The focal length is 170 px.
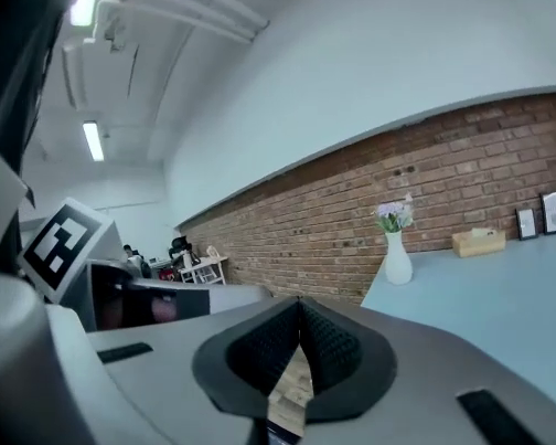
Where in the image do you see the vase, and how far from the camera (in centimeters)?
(398, 261), 50.8 centimeters

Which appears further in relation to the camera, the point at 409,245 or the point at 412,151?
the point at 409,245

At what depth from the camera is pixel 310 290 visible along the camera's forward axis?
1282 millimetres

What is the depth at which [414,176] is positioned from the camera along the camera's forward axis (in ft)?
2.16

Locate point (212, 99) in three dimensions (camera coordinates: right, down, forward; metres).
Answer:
(-0.808, -1.401, 1.634)

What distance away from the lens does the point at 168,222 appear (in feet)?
11.88

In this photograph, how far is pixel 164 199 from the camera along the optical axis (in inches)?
142.26

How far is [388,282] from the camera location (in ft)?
1.85

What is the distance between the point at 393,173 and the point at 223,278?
2.14m

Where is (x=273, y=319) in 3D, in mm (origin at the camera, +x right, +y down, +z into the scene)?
(-4, 50, 80)

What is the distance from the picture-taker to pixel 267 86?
3.423ft

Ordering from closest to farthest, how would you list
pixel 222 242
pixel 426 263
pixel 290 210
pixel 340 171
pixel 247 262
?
pixel 426 263
pixel 340 171
pixel 290 210
pixel 247 262
pixel 222 242

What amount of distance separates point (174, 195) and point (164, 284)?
3.61 meters

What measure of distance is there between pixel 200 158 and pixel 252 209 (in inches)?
42.86

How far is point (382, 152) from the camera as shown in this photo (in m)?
0.75

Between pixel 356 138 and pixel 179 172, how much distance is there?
9.647ft

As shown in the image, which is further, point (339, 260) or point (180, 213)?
point (180, 213)

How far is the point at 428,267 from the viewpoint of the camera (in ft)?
1.75
